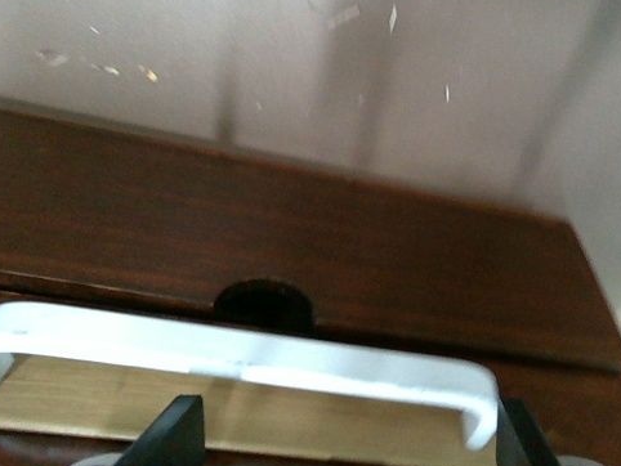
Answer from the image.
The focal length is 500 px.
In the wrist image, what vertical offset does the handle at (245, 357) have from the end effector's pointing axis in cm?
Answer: 2.4 cm up
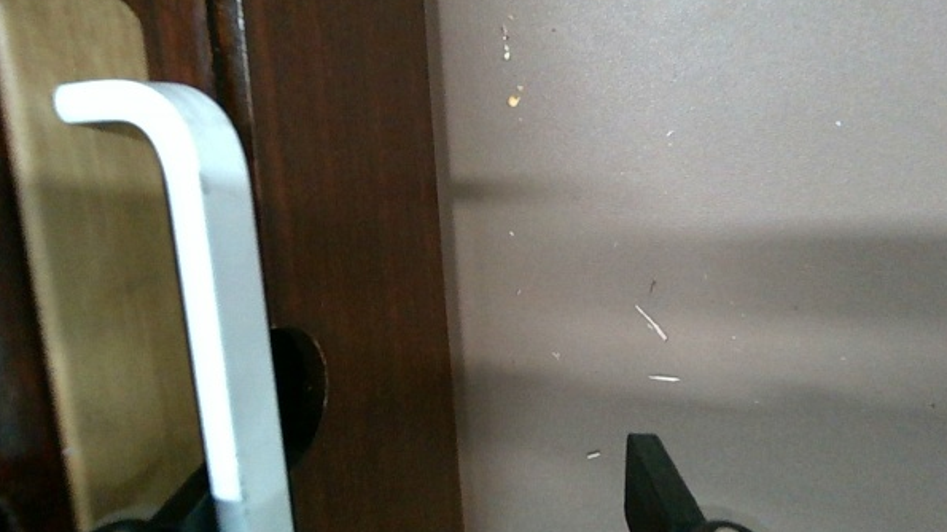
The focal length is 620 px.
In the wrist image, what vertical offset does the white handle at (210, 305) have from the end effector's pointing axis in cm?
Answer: 5.1 cm up
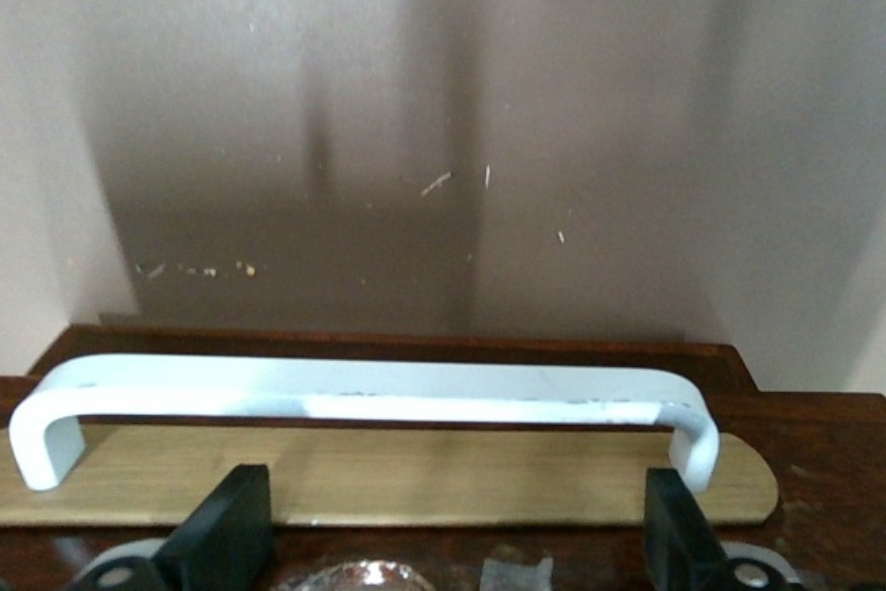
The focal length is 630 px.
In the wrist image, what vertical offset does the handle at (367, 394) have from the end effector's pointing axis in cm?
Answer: 2.7 cm up
